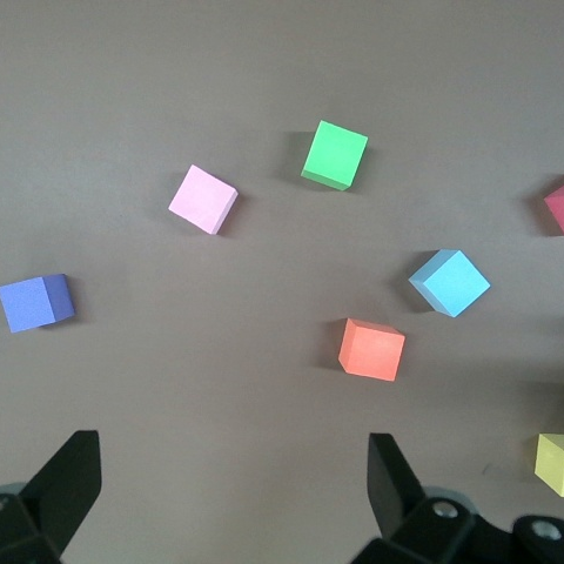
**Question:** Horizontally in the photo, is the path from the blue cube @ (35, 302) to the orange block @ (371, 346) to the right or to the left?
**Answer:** right

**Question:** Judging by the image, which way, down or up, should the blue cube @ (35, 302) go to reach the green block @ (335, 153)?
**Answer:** up

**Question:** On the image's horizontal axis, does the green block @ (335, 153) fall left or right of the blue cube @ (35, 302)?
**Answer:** right

